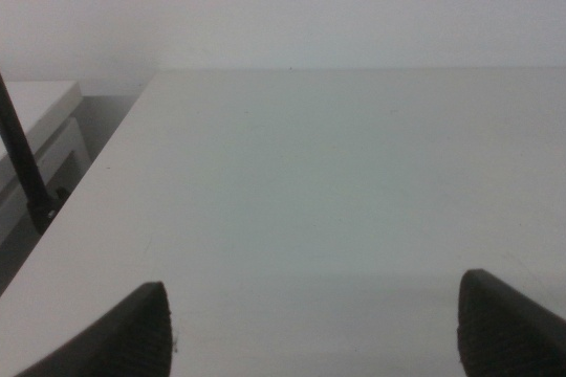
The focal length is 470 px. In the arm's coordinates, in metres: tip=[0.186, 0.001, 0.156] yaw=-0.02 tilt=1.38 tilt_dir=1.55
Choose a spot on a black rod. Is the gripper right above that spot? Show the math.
Black rod: pixel (11, 125)
Spot straight below the gripper: below the picture
Offset right in the picture ≈ -0.248 m
Offset up in the picture ≈ 0.288 m
Picture right, in the arm's axes = (cos(yaw), sin(yaw)) = (cos(-0.02), sin(-0.02)) = (1.000, -0.020)
Picture up, in the arm's axes = (-sin(yaw), cos(yaw)) = (0.020, 1.000)
Move = offset right × picture right + offset up × picture up = -0.248 × (1.000, -0.020) + 0.288 × (0.020, 1.000) = (-0.242, 0.293) m
Goal = tip + move = (0.186, 0.001) + (-0.242, 0.293) = (-0.056, 0.294) m
Distance to move = √((-0.242)² + 0.293²) = 0.380 m
Lined up (within 0.02 m)? 0.380 ≥ 0.02, so no
